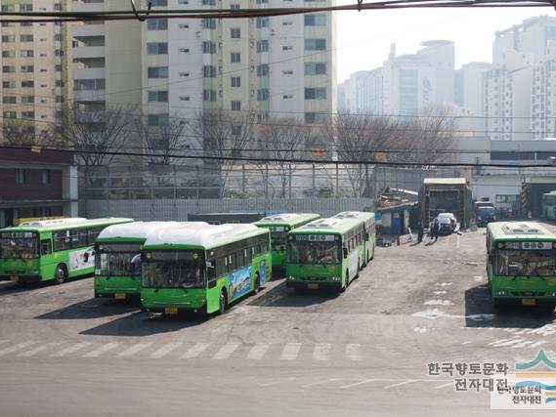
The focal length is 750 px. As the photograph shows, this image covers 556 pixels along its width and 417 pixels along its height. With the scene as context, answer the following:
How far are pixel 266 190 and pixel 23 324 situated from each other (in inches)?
1381

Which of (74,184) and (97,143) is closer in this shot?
(74,184)

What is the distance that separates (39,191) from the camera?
54.3 metres

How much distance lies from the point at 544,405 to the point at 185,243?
13.0m

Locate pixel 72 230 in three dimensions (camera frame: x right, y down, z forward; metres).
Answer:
(-9.62, 1.05, 35.16)

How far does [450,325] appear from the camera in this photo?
76.5 feet

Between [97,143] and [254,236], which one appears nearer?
[254,236]

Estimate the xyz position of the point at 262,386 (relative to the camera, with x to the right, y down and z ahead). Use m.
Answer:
(-0.32, 3.68, 15.49)

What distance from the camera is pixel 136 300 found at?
28502 millimetres

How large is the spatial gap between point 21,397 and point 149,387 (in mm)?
2486

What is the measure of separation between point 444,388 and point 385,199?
1769 inches

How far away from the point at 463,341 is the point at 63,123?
206 feet

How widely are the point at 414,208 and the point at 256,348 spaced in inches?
1762

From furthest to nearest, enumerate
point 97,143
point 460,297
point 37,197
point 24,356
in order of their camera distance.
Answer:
point 97,143 → point 37,197 → point 460,297 → point 24,356

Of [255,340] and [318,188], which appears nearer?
[255,340]

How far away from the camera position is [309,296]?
2961cm

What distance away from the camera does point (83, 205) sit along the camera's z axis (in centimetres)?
6015

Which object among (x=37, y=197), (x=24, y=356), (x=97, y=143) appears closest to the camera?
(x=24, y=356)

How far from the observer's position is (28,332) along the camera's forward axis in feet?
75.4

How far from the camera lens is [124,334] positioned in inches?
882

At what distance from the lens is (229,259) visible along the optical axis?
2615 centimetres

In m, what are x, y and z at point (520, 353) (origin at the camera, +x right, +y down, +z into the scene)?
(6.16, 3.68, 19.03)

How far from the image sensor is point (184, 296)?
2348 centimetres
